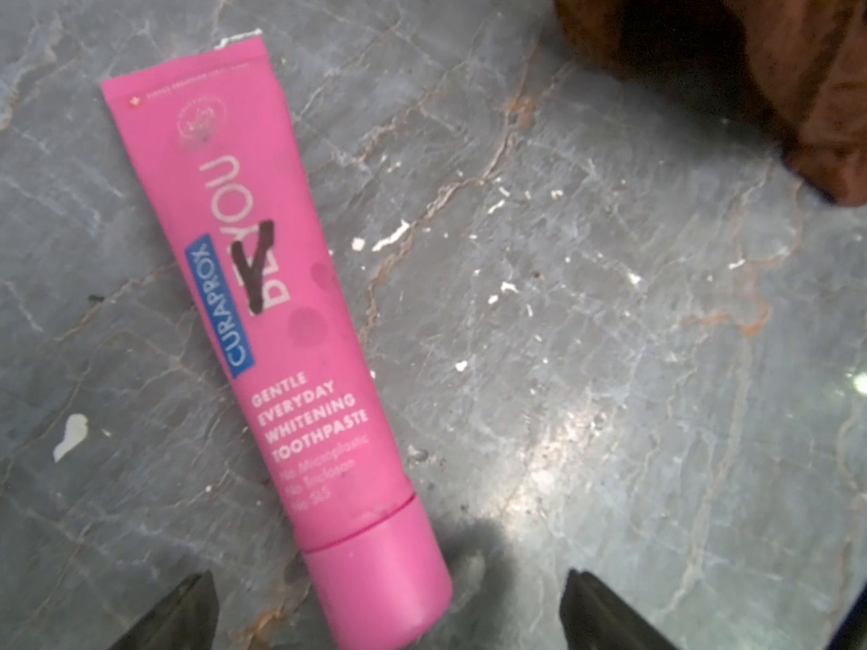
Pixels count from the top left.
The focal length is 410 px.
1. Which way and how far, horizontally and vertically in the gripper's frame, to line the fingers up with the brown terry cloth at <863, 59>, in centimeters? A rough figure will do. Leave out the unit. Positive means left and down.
-12, -10
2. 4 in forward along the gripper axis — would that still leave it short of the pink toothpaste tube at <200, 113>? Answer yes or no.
No.
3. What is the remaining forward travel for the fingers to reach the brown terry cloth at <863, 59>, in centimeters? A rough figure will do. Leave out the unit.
6
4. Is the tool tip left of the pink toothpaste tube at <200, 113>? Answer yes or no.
No.
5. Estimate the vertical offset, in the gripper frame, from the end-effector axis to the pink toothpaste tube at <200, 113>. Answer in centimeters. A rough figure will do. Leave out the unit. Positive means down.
-9
